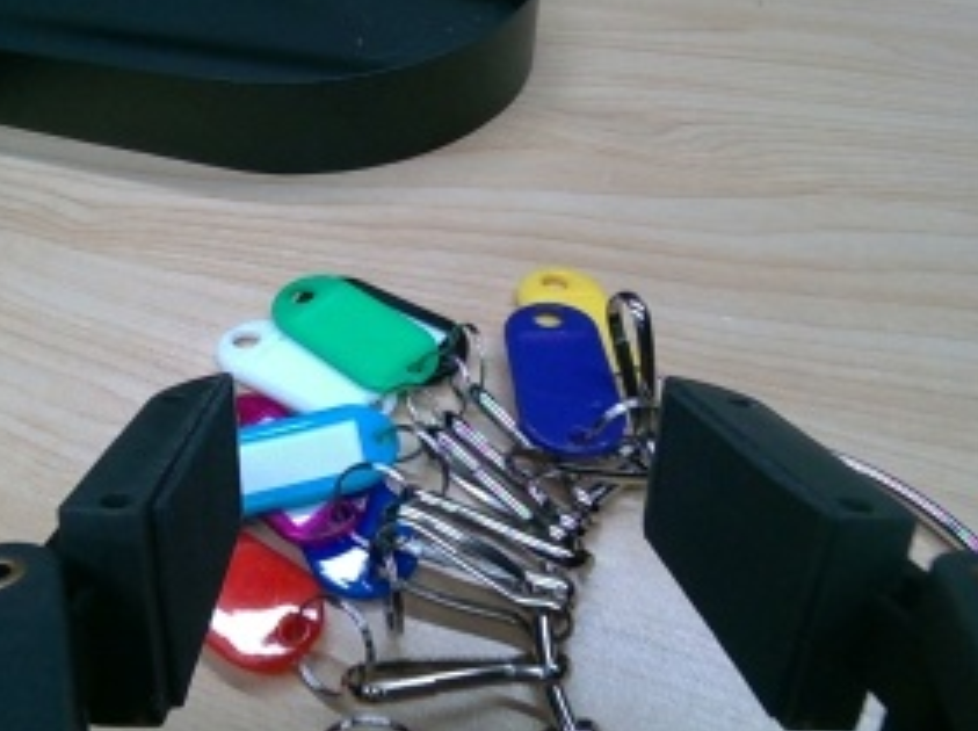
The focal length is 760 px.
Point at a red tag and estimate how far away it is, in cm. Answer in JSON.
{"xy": [266, 621], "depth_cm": 13.6}
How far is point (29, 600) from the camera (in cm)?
6.2
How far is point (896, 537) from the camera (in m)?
0.067
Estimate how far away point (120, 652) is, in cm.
7.1
